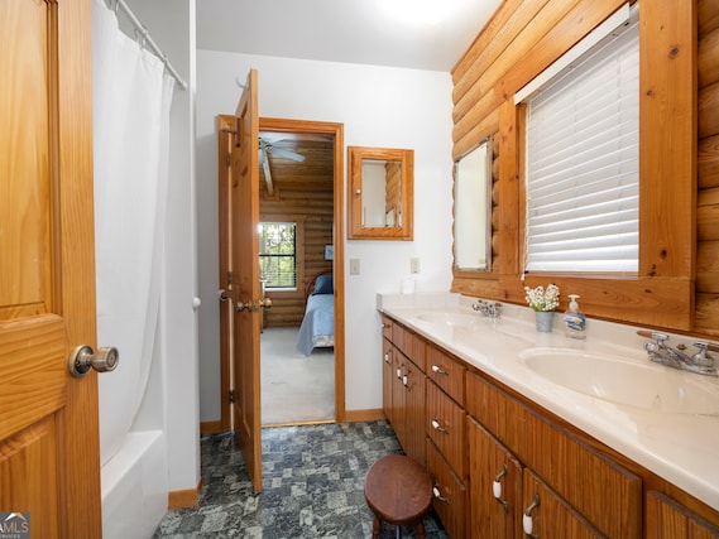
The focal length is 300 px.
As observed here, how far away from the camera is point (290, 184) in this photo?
5.67m

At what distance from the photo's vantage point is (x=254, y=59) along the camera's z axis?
2.10 meters

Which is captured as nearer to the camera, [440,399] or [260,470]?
[440,399]

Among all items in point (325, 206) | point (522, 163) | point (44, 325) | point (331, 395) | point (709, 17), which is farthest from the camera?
point (325, 206)

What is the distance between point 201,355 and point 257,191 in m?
1.31

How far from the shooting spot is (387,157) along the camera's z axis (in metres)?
2.24

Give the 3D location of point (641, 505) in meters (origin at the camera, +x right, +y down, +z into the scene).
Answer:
(0.49, 0.41, 0.53)

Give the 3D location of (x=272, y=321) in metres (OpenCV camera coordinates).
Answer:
(-1.70, 1.01, 5.71)

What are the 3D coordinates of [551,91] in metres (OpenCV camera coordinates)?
(0.93, -0.87, 1.46)

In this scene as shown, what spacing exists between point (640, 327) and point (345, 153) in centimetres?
192

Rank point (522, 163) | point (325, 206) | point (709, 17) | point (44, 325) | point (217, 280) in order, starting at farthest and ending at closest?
point (325, 206) → point (217, 280) → point (522, 163) → point (709, 17) → point (44, 325)

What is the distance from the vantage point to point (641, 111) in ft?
3.38

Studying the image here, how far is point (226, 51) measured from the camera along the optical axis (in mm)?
2054

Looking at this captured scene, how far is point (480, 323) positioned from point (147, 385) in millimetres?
1711

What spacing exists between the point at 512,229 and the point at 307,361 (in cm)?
286

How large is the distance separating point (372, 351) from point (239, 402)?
979 millimetres

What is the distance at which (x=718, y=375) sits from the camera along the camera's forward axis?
2.67 feet

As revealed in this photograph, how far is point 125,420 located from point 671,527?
153cm

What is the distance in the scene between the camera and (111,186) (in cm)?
98

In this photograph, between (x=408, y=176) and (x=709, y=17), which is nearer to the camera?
(x=709, y=17)

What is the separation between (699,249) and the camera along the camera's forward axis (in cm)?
90

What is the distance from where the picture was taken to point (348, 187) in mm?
2208

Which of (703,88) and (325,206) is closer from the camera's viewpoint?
(703,88)
